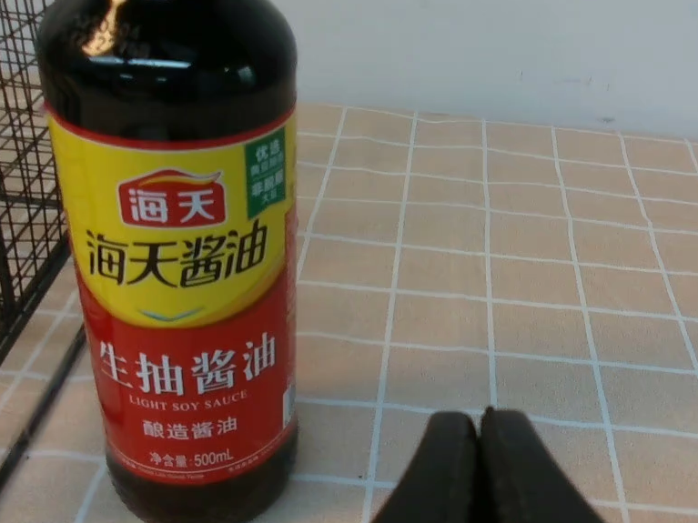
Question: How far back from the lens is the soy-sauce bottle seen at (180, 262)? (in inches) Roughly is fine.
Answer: 9 inches

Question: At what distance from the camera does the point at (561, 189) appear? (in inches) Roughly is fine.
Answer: 20 inches

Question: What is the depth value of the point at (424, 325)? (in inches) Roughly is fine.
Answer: 16 inches

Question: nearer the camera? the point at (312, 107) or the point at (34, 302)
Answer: The point at (34, 302)

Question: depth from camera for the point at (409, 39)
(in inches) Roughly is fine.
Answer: 23 inches

